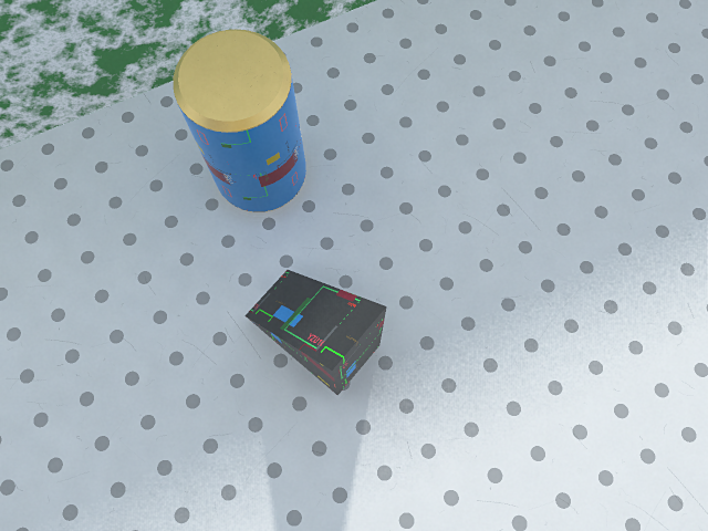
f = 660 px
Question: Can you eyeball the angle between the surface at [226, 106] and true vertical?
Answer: about 90 degrees

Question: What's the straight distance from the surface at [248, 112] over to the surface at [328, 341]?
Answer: about 131 millimetres

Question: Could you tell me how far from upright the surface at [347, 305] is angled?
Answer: about 38 degrees

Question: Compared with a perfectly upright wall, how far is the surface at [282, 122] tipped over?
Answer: about 0 degrees

